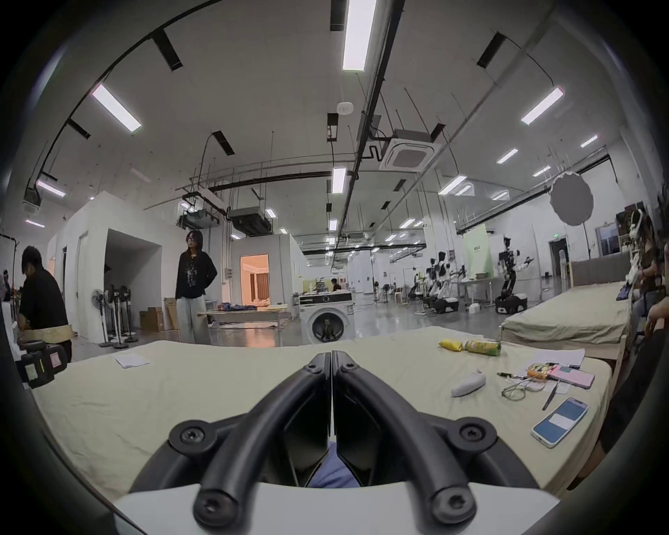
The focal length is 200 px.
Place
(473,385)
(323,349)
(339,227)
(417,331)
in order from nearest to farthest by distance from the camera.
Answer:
(473,385)
(323,349)
(417,331)
(339,227)

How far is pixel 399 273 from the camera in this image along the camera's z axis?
27.535 feet

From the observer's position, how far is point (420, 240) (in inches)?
346.75

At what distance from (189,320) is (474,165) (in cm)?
1001.7

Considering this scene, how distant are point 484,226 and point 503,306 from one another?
92.01 inches

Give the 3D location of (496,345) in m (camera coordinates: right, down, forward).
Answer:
(0.628, 0.303, 0.564)

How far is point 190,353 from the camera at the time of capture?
2.850 feet

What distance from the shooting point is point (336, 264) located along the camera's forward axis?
861.7cm

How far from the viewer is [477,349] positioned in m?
0.626

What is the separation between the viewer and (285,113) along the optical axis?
398.7 centimetres

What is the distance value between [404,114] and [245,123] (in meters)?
4.309

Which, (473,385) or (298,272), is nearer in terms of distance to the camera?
(473,385)

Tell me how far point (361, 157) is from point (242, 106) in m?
3.256

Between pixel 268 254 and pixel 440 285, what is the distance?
578.7 cm

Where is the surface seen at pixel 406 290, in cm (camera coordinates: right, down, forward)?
(303.6, 95.7, 799.9)

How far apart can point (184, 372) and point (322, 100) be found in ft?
18.114

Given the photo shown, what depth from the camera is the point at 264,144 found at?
5.050 meters

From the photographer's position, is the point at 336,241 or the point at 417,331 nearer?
the point at 417,331

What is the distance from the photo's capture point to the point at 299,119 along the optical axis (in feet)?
14.151

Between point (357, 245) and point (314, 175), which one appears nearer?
point (314, 175)

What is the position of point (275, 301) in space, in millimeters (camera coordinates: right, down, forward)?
(-2146, 1184, 6823)

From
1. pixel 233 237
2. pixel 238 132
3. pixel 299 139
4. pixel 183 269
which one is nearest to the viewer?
pixel 183 269

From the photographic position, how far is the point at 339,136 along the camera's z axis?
5141mm
